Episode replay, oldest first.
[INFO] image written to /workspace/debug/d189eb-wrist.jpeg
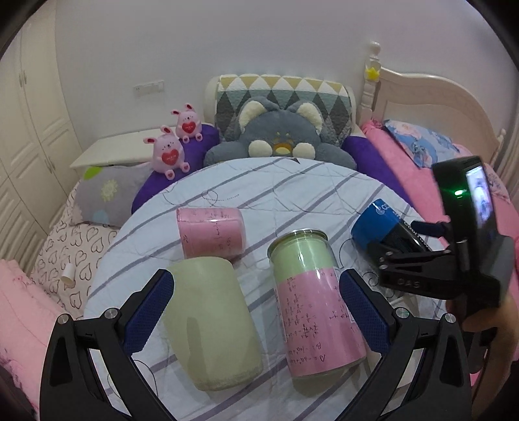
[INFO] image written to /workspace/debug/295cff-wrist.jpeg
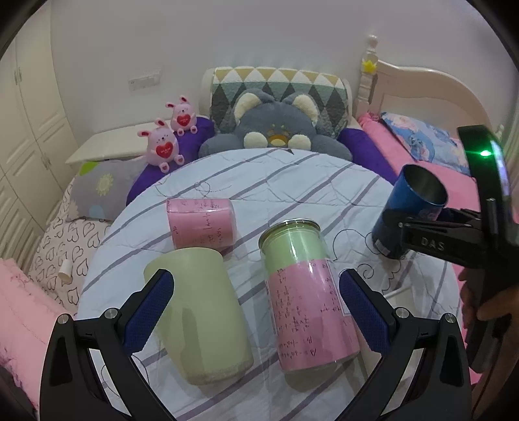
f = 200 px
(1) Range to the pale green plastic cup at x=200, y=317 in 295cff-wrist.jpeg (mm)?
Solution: I'd estimate 123 mm.
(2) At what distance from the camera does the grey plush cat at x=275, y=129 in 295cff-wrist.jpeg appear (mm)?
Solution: The depth is 753 mm.
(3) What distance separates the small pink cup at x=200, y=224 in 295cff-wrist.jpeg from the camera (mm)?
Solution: It's about 193 mm away.
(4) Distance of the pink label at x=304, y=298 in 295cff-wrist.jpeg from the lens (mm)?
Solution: Its depth is about 137 mm.
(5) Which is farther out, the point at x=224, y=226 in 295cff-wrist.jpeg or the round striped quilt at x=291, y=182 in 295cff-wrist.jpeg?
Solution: The round striped quilt at x=291, y=182 in 295cff-wrist.jpeg is more distant.
